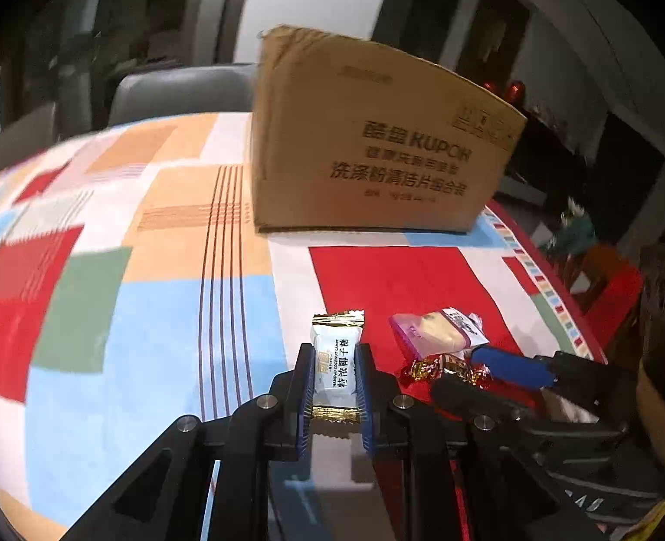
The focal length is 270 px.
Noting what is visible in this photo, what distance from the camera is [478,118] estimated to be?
16.6 centimetres

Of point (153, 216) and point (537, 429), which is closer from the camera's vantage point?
point (537, 429)

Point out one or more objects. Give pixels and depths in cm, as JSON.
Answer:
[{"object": "gold-and-red foil candy", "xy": [429, 369], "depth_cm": 13.6}, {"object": "pink-and-white snack packet", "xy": [437, 334], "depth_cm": 15.2}, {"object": "patchwork tablecloth", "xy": [164, 293], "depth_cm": 14.6}, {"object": "grey chair", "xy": [181, 93], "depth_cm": 41.5}, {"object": "box", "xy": [372, 150], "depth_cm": 17.2}, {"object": "white coconut candy", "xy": [335, 380], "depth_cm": 11.0}]

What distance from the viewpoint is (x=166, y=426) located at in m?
0.10

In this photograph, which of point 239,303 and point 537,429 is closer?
point 537,429

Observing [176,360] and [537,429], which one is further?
[176,360]

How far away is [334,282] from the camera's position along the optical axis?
0.18 metres

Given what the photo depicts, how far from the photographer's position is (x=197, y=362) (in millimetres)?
123

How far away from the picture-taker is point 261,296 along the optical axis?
0.534ft

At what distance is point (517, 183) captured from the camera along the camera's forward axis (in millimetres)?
2270

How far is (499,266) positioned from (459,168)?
0.12 m

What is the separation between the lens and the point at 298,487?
0.300 feet

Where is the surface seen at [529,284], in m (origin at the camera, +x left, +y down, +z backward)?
(-0.229, 0.013, -0.248)

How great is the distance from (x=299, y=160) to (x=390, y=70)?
8.6 centimetres

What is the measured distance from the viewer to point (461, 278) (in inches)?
8.69

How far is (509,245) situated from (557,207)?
392.4 centimetres

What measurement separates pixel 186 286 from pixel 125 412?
0.09 meters

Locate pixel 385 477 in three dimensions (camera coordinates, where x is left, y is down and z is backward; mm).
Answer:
(-26, 102, -101)
